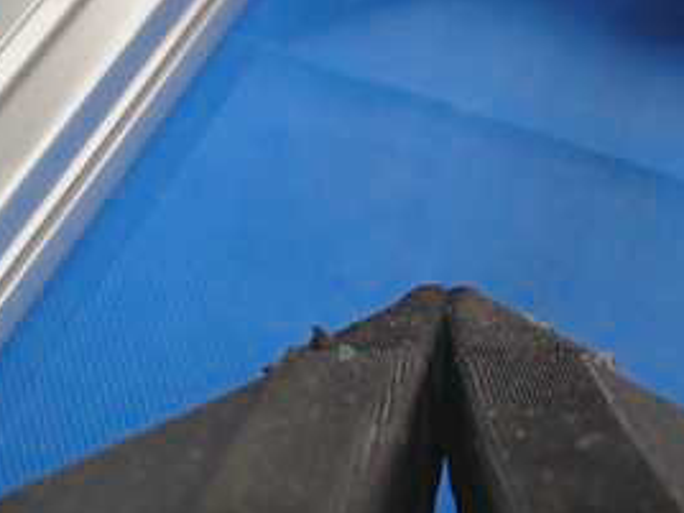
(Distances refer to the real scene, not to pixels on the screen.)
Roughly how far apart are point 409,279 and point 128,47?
6.2cm

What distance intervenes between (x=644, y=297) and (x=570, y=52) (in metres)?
0.060

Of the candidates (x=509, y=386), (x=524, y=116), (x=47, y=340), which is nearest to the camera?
(x=509, y=386)

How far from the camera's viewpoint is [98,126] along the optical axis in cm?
27.9

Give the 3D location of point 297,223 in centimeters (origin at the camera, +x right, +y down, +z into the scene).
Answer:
(-0.8, -0.6, 28.2)

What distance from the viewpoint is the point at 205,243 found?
27.9 cm

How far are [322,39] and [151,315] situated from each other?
0.236ft

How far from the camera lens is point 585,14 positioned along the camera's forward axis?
318mm

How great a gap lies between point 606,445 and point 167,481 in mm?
26

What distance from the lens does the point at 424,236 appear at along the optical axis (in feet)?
0.921

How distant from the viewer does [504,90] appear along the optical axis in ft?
0.996

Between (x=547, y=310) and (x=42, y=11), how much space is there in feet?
0.335

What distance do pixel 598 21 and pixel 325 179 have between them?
6.8 cm

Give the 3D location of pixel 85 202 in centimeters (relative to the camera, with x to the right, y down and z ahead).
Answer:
(-4.3, -0.9, 27.8)

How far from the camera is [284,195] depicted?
0.286 m

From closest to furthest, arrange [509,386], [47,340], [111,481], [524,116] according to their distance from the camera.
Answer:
[111,481], [509,386], [47,340], [524,116]

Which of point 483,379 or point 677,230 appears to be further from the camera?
point 677,230

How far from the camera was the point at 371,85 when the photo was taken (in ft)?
0.996

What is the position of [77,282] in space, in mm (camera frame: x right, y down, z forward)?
(-44, 4, 274)

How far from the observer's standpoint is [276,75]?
0.305m

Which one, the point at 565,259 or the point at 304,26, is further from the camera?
the point at 304,26

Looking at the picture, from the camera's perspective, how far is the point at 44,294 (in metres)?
0.272
